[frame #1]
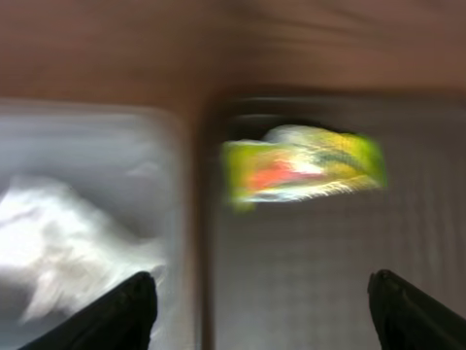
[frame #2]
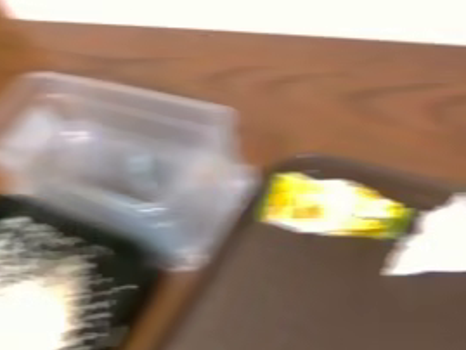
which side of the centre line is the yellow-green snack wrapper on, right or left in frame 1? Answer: right
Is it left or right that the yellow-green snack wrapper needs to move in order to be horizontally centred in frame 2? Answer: left
